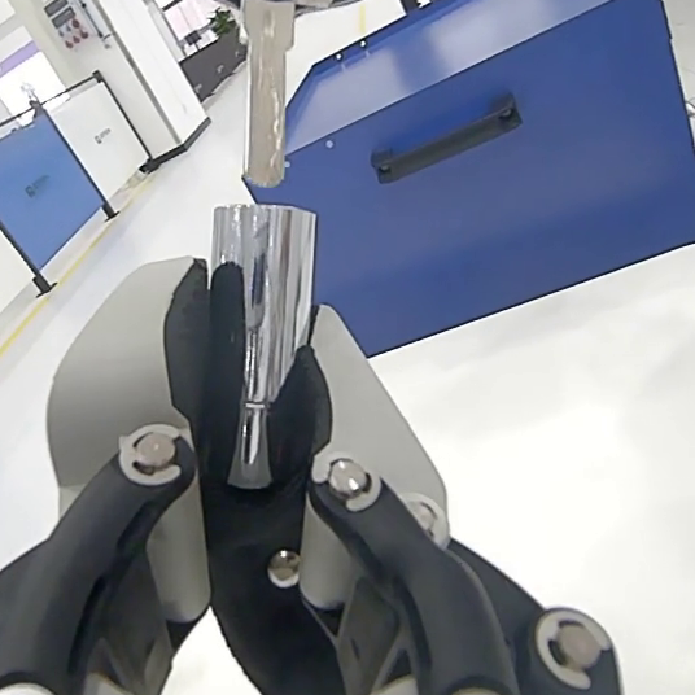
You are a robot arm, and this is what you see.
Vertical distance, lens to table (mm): 343
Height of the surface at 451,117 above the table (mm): 178
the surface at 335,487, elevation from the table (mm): 287
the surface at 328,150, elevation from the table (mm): 201
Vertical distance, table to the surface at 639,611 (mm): 0
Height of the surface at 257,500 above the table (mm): 279
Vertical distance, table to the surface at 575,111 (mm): 137
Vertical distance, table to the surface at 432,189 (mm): 120
